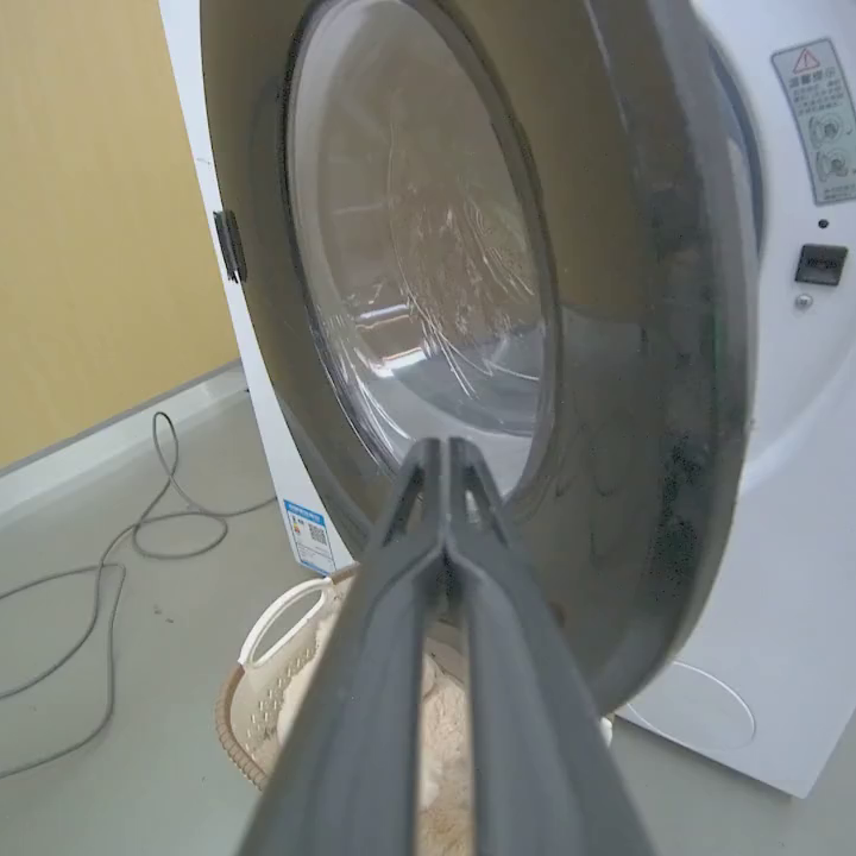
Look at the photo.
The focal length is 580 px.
Along whichever side is longest, how long is the grey label near (809, 69)?
A) 253 mm B) 144 mm C) 83 mm
Answer: C)
Can you tell me whether the washing machine near (640, 239) or the grey label near (809, 69) is closer to the camera?
A) the washing machine B) the grey label
Answer: A)
